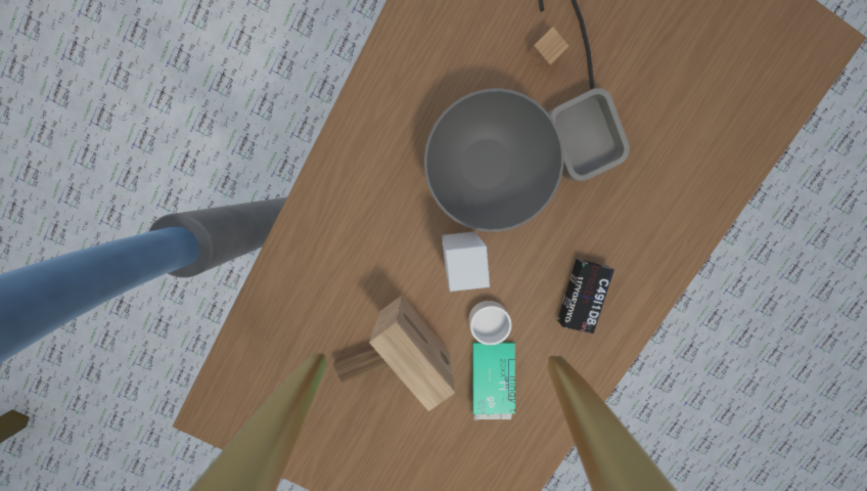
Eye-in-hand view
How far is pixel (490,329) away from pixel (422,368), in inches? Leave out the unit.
6
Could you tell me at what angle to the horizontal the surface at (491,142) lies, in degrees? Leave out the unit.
3
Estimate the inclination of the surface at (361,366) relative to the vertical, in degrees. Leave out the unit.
90
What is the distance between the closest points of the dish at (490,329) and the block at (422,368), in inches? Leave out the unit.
2
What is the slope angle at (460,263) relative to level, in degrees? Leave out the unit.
0
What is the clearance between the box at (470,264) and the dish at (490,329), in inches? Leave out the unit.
2
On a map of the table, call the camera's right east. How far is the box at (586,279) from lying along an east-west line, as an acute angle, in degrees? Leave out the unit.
77
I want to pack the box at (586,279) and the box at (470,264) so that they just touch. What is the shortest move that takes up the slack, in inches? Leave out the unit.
5
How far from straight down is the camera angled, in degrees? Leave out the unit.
11
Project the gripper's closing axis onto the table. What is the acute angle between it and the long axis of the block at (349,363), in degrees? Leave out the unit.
21
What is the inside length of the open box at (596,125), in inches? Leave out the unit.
3
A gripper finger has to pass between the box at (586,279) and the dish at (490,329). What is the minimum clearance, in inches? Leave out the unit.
3
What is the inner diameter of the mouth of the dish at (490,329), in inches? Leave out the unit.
2
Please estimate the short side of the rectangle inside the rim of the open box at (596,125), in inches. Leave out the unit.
3
